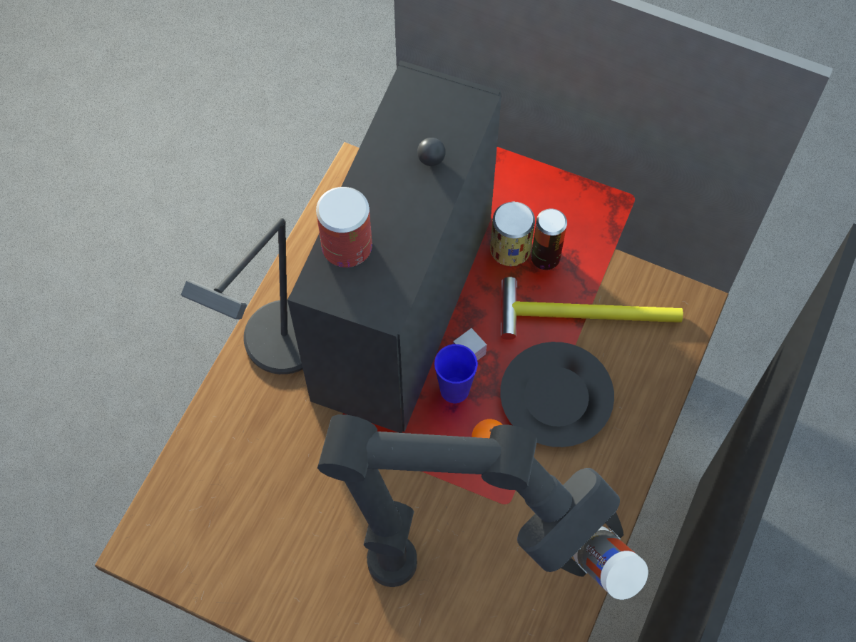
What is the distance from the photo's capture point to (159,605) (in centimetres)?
290.8

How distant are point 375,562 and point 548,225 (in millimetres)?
638

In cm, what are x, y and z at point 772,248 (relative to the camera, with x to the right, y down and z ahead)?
(91.0, -19.1, 331.7)

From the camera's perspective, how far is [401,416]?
2.06m

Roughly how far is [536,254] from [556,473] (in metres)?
0.40

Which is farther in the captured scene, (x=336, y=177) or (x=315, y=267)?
(x=336, y=177)

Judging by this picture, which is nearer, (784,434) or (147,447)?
(784,434)

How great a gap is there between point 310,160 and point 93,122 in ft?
2.04

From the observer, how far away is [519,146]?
2.60m

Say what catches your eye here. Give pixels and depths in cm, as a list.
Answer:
- can [548,239]: 216.2 cm
- hammer [573,311]: 220.4 cm

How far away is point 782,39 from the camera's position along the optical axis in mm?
3617

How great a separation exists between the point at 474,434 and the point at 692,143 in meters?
0.71

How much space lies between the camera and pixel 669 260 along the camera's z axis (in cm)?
271.8

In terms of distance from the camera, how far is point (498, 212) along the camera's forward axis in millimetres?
2192

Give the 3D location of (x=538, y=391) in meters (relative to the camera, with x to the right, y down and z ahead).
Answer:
(0.189, 0.121, 2.159)

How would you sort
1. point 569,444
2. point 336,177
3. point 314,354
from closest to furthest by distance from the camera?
point 314,354 → point 569,444 → point 336,177

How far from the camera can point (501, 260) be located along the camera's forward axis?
2.25 m

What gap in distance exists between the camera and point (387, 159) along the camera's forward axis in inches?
75.31
